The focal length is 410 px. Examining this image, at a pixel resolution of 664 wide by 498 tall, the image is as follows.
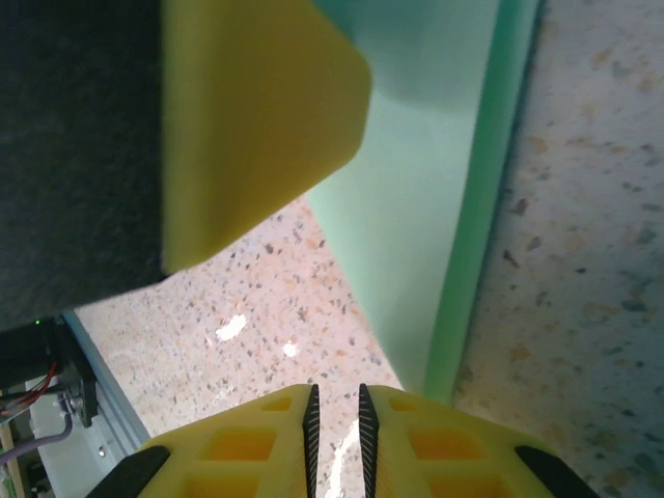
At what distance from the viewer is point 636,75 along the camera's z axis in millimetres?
60

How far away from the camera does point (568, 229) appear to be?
2.79 inches

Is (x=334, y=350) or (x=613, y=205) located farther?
(x=334, y=350)

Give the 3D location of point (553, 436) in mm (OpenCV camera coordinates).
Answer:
(44, 36, 80)

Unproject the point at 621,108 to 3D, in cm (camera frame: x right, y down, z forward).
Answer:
(4.5, -2.2, 6.2)

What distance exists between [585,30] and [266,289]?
110 mm

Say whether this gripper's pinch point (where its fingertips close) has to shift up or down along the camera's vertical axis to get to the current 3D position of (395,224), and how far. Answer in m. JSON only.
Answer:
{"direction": "up", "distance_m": 0.041}

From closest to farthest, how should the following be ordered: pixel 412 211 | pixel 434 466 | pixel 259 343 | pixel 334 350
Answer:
pixel 434 466 < pixel 412 211 < pixel 334 350 < pixel 259 343

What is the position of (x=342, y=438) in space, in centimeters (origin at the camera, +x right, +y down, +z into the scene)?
(0.3, 5.8, 12.6)

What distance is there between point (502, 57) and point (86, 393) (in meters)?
0.402

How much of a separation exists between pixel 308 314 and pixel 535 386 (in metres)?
0.067

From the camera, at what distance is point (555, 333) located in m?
0.076

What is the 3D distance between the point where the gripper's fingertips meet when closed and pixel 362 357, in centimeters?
2.2

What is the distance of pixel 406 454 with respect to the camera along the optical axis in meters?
0.060

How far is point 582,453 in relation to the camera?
0.250 ft

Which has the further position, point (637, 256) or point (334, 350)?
point (334, 350)

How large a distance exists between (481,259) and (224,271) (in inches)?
4.10

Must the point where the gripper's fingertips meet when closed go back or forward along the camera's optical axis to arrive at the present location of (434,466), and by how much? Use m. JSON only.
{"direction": "back", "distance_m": 0.035}

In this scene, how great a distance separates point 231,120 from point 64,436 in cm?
51.9

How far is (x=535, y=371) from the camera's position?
0.080 metres

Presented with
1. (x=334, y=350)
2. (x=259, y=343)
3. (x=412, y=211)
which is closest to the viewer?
(x=412, y=211)

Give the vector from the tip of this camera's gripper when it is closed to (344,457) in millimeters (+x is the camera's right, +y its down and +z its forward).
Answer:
(2, 30, 34)

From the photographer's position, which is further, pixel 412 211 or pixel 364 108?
pixel 412 211

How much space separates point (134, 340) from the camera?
0.831 ft

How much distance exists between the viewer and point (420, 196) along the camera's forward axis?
3.52 inches

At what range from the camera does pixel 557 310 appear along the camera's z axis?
7.5cm

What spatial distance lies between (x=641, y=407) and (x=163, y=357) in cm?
21.6
